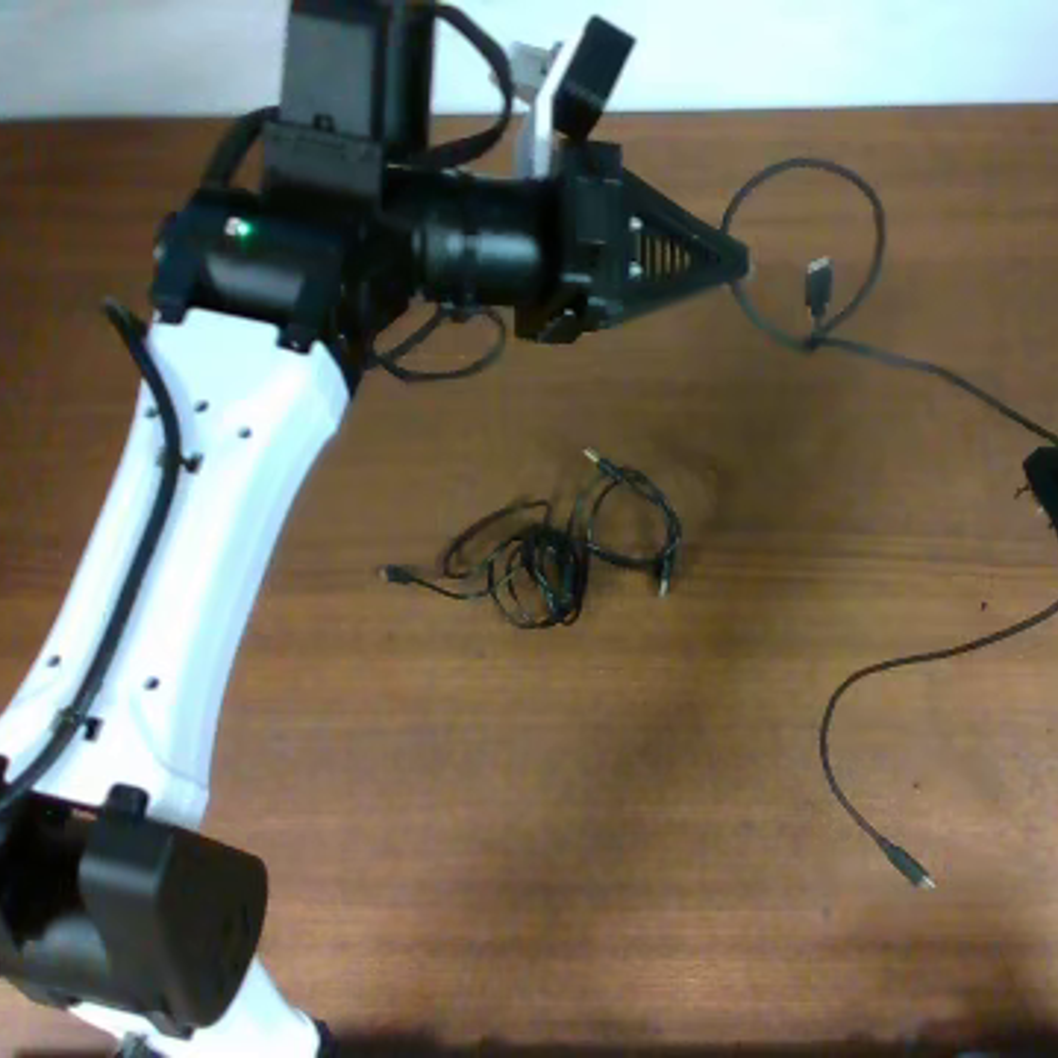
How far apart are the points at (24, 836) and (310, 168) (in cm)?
27.5
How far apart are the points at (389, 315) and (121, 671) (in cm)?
17.6
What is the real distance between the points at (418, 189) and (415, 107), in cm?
4.0
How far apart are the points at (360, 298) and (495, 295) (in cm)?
10.1
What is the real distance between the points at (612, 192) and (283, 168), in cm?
14.4
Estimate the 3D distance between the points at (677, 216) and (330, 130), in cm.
16.6
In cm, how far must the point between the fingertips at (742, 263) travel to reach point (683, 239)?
3.0
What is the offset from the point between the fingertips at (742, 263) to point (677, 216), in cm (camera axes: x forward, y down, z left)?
-1.8, -1.8, 3.1
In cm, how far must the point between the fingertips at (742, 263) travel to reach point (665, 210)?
4.7
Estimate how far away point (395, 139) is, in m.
0.549
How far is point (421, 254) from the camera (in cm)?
58.0
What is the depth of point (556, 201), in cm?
56.8
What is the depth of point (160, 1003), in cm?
46.9
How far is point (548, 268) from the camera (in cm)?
58.2
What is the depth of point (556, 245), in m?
0.565
